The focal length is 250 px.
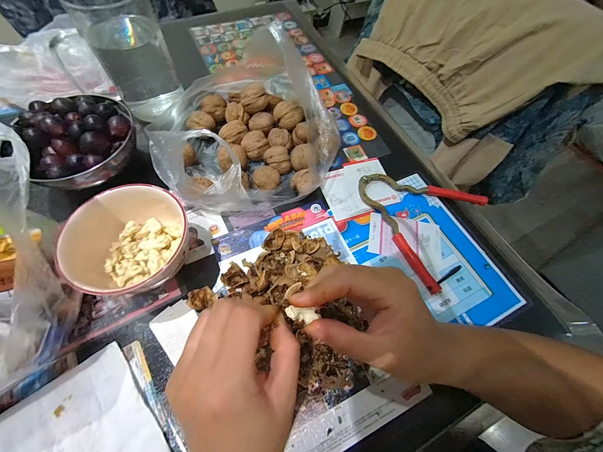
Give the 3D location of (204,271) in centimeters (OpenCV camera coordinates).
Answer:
(-11.3, 5.3, 29.8)

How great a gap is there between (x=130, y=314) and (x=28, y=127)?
0.810ft

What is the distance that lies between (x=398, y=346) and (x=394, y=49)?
683mm

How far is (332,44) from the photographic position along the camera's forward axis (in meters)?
2.070

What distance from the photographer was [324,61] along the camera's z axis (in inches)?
19.54

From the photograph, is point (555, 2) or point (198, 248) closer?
point (198, 248)

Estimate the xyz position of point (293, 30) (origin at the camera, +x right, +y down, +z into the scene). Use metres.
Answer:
(-0.017, -0.410, 0.535)

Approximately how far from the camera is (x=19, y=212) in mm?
188

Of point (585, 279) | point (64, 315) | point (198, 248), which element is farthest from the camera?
point (585, 279)

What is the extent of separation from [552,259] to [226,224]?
1.425 m

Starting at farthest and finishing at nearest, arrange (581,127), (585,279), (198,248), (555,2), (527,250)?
(581,127) > (527,250) > (585,279) > (555,2) > (198,248)

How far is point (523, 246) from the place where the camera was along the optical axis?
1.211 metres

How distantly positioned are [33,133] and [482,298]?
561 millimetres

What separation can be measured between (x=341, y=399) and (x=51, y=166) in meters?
0.395

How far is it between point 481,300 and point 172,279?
36.2 cm

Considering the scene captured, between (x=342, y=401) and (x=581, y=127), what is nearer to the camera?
(x=342, y=401)

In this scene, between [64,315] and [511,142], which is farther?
[511,142]

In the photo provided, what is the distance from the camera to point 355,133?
1.366 feet

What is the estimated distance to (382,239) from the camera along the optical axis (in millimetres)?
332

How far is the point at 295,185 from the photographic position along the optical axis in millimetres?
334

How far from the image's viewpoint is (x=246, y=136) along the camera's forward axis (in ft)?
1.179

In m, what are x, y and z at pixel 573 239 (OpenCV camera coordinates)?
(1.070, 0.052, 1.001)

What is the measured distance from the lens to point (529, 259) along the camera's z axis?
1207 mm
